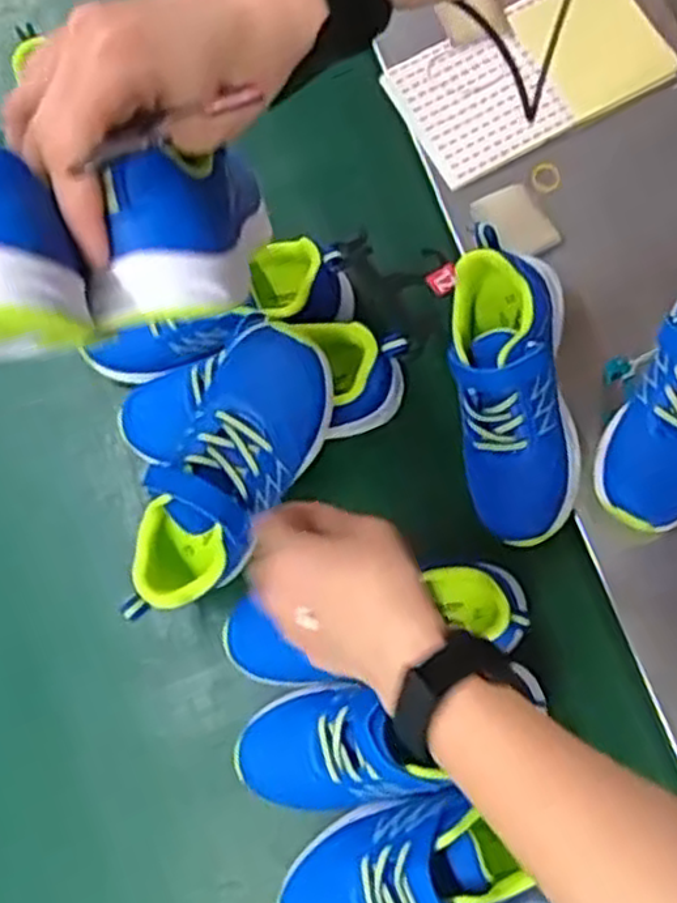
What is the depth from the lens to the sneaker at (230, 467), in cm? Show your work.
Opposite edges: (310, 341), (136, 598)
True size across the view ≈ 20.2 cm
Size in the image = √((310 − 136)² + (598 − 341)²) = 310 px
Focal length ≈ 860 px
Depth = focal length × true size ÷ size in the image = 860 × 20.2 ÷ 310 = 56.0 cm
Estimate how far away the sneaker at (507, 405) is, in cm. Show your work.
Opposite edges: (490, 225), (524, 547)
True size across the view ≈ 22.4 cm
Size in the image = √((524 − 490)² + (547 − 225)²) = 324 px
Depth = focal length × true size ÷ size in the image = 860 × 22.4 ÷ 324 = 59.5 cm
